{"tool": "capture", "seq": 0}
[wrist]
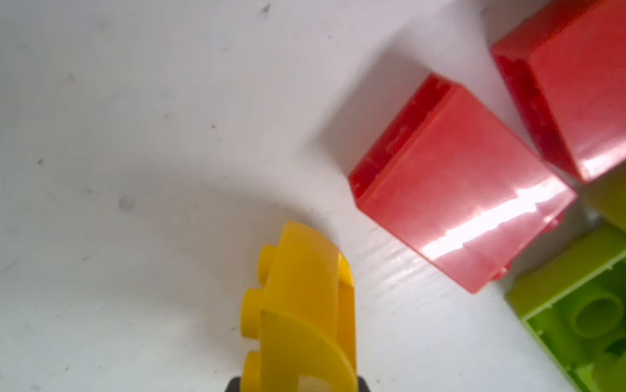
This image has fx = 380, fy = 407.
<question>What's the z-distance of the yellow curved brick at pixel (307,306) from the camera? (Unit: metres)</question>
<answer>0.072 m.</answer>
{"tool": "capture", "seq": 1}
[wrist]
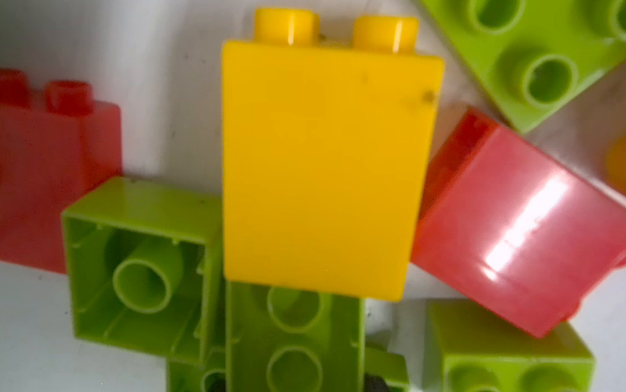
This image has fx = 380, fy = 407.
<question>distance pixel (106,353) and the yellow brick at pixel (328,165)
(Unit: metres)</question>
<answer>0.107 m.</answer>
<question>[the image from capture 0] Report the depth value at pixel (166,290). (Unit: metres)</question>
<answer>0.108 m.</answer>
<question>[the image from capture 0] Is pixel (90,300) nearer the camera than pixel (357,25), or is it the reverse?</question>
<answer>Pixel (357,25).</answer>
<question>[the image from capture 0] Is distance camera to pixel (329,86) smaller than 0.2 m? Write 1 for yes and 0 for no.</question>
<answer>1</answer>
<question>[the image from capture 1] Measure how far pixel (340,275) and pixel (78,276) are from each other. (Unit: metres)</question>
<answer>0.060 m.</answer>
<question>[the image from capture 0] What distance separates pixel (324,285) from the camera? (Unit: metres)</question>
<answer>0.080 m.</answer>
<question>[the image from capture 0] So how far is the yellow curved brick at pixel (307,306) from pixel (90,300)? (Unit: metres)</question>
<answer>0.074 m.</answer>
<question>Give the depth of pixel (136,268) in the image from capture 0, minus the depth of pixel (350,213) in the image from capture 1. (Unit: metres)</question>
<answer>0.045 m.</answer>
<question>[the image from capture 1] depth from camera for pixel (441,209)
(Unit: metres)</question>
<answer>0.077 m.</answer>
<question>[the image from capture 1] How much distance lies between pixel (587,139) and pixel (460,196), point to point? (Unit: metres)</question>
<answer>0.034 m.</answer>
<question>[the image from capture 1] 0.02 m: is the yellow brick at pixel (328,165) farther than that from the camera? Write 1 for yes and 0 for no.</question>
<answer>1</answer>
